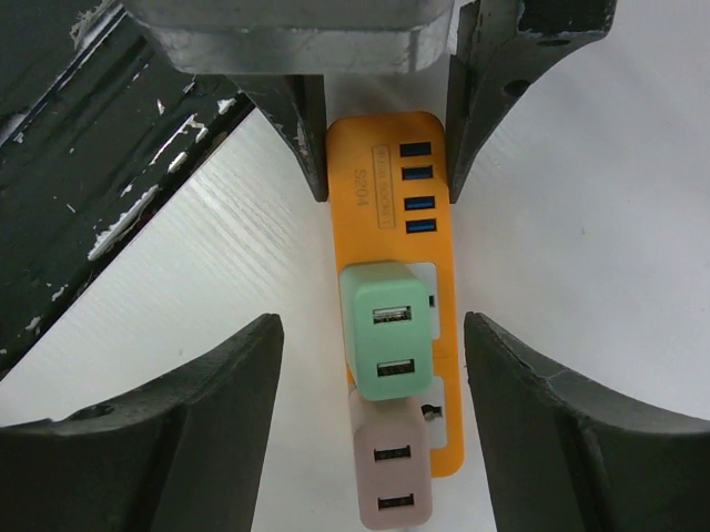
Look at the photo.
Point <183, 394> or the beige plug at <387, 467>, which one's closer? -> Point <183, 394>.
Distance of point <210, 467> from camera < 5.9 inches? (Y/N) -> Y.
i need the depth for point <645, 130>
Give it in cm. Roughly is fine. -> Approx. 22 centimeters.
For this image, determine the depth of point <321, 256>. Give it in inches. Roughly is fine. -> Approx. 9 inches.
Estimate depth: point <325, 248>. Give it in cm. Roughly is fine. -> Approx. 23 centimeters.
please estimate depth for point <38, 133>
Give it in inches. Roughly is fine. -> Approx. 9 inches.
